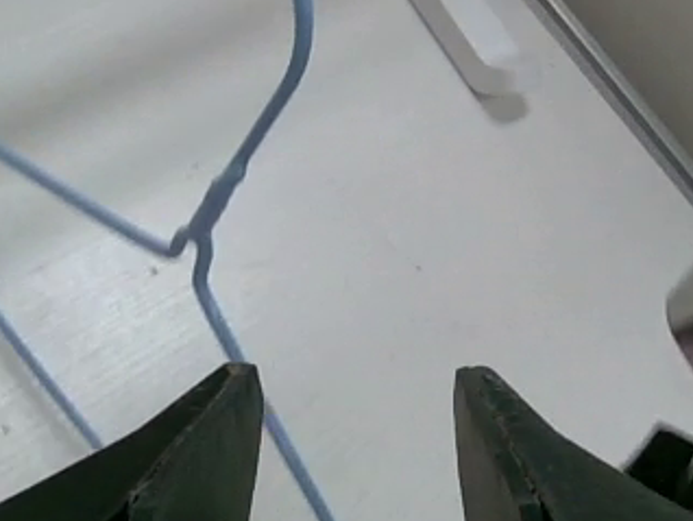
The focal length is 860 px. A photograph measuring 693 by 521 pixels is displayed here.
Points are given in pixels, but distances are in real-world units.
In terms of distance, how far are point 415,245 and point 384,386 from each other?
74 millimetres

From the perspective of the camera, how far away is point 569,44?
0.52 m

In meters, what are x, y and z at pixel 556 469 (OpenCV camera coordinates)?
(0.023, 0.023, 0.092)

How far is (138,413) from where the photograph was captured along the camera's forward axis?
1.111ft

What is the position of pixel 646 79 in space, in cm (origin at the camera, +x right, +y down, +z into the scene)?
(19.2, -11.6, 54.1)

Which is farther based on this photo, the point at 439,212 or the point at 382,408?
the point at 439,212

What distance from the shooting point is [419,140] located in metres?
0.44

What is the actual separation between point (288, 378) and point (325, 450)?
0.113 ft

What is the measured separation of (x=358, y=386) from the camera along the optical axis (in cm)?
37.4

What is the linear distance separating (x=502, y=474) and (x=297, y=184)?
1.050 ft

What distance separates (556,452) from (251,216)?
0.30 metres

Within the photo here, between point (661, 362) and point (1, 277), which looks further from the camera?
point (661, 362)

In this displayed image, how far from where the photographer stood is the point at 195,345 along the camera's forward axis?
35.7cm

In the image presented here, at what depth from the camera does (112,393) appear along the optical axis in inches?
13.33

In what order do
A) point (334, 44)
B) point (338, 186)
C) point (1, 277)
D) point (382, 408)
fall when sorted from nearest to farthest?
point (1, 277)
point (382, 408)
point (338, 186)
point (334, 44)

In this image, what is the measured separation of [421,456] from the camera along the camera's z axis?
14.60 inches

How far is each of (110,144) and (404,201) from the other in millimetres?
140

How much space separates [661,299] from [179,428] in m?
0.39

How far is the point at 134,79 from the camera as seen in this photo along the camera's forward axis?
0.40 meters

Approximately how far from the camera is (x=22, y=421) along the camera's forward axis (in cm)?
32.3

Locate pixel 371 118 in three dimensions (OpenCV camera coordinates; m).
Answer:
(0.013, -0.071, 0.434)

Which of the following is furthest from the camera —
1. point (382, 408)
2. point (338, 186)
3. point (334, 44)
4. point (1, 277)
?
point (334, 44)
